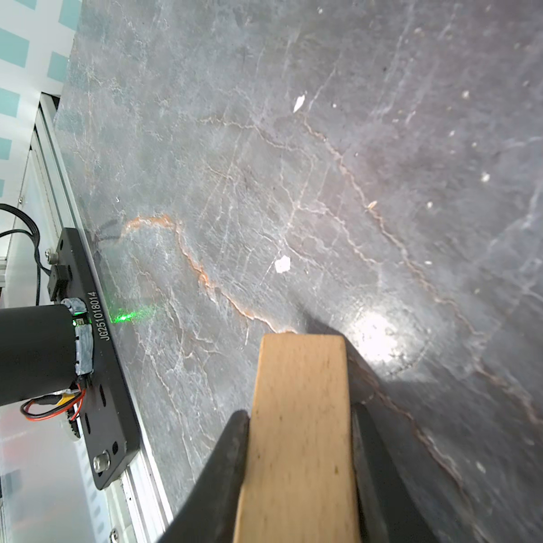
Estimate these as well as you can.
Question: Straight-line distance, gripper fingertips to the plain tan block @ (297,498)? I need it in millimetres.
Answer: Approximately 26 mm.

